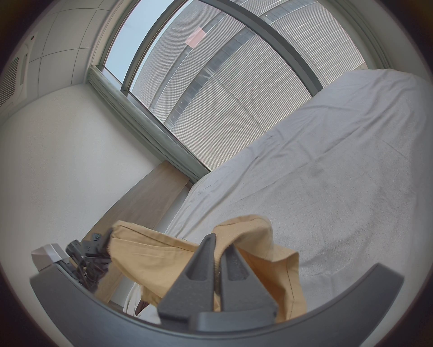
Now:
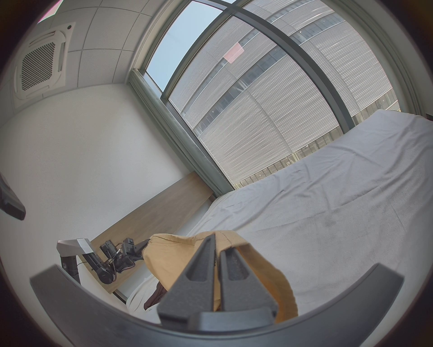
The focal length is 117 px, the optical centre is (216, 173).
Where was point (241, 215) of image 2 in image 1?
[218, 191]
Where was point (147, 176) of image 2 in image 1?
[116, 173]
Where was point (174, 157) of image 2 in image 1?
[143, 149]
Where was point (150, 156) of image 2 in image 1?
[117, 152]
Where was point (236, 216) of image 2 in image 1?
[213, 194]
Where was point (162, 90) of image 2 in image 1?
[121, 82]
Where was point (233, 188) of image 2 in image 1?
[210, 171]
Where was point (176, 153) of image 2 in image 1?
[145, 145]
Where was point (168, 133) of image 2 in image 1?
[133, 125]
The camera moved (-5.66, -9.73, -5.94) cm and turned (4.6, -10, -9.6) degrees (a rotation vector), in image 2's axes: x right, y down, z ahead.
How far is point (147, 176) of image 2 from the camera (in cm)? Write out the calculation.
Same point in image 1: (116, 173)
Lens distortion: too large to triangulate
Estimated depth ≈ 115.8 cm
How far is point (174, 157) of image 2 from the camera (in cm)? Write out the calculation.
Same point in image 1: (143, 149)
Lens distortion: too large to triangulate
Estimated depth ≈ 151.5 cm
